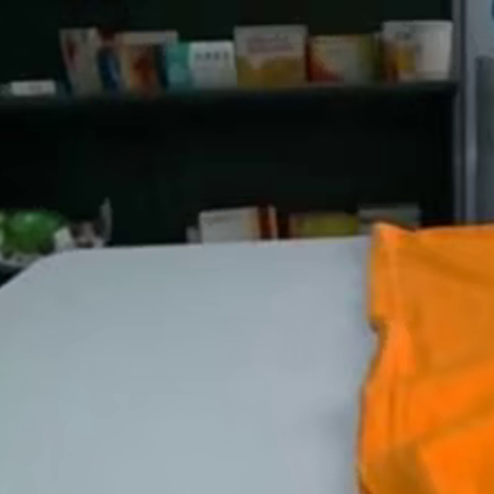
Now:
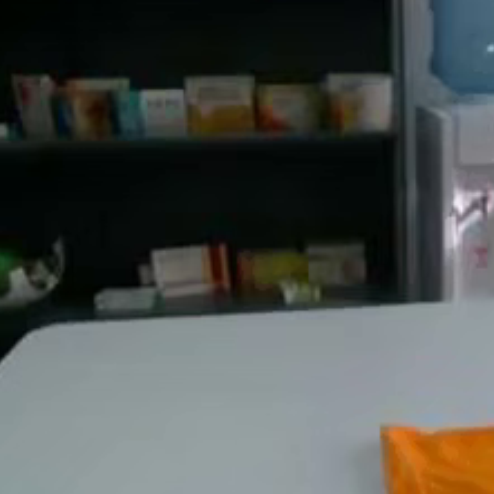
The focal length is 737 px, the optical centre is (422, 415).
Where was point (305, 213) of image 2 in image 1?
[358, 174]
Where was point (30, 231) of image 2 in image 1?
[78, 196]
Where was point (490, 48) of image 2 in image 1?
out of view
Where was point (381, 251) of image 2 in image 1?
[437, 215]
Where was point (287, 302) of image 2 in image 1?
hidden
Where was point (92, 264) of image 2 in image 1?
[140, 230]
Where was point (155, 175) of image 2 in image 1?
[204, 134]
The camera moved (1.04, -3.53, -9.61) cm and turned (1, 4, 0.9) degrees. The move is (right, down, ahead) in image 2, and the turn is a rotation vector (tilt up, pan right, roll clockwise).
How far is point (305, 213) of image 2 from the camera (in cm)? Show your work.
Match in image 1: (358, 174)
Lens distortion: small
Without the rotation = (358, 174) rotated by (-1, -4, -0.9) degrees = (303, 188)
Parallax in y = 188 - 213 = -25 px
Pixels from centre = 188 - 415 = -227 px
Depth = (focal length * move down - pixels from centre * move ahead) / parallax = (737 * (-3.53) - (-227) * (-9.61)) / (-25) = (-2601.61 - 2181.47) / (-25) = -4783.08 / (-25) = 191.3 cm
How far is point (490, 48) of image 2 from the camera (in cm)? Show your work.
Match in image 1: out of view, so can't triangulate
Depth by eye ~ 154.0 cm
